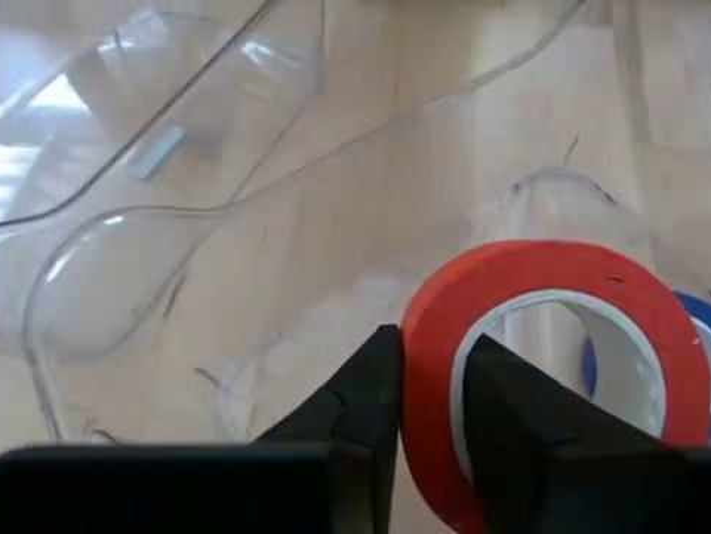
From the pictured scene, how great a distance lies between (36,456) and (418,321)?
0.07 m

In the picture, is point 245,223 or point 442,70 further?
point 442,70

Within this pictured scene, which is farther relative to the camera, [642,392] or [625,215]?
[625,215]

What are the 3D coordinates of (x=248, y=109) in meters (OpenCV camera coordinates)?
(-0.064, -0.095, 0.294)

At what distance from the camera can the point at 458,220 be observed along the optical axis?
253 millimetres

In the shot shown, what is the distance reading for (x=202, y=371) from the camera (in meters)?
0.22

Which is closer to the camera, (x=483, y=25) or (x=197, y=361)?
(x=197, y=361)

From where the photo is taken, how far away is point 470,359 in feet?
0.29

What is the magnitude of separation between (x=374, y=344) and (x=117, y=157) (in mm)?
246

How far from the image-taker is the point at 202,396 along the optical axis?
0.22 m

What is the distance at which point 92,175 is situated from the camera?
27.6 cm

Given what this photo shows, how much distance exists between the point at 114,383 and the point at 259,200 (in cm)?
11.3

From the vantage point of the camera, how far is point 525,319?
22.5 centimetres

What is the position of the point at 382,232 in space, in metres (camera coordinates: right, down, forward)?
(0.015, -0.018, 0.252)

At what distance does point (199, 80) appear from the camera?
30.7 centimetres

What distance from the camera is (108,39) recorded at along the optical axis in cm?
32.8

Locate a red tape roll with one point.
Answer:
(551, 370)

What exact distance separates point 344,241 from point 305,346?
0.06 metres
